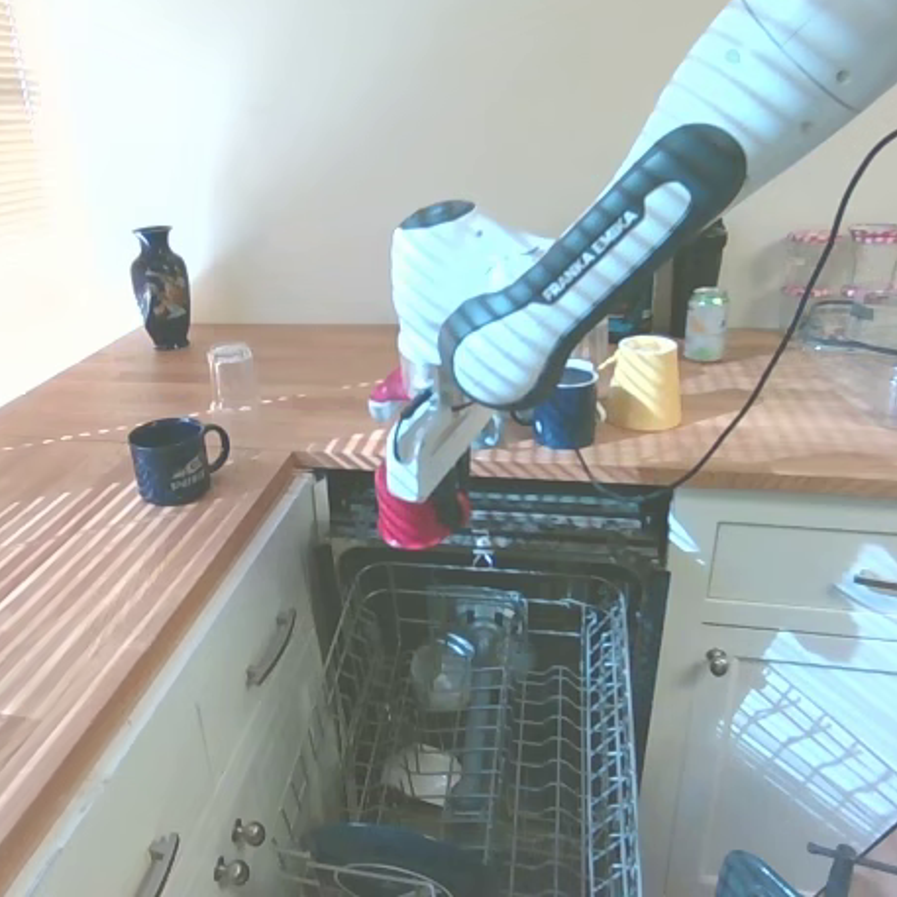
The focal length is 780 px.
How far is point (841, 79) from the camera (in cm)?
46.2
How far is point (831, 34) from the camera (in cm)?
44.8
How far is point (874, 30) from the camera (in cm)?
44.3
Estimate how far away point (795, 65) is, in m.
0.462
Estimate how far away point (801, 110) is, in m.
0.476
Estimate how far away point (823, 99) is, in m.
0.470
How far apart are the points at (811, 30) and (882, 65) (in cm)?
5.0
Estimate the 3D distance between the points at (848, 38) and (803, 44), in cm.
2.2
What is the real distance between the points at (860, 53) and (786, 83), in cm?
3.9
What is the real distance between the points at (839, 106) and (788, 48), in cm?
5.2
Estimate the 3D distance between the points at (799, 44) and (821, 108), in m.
0.043
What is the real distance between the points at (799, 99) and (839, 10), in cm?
4.8
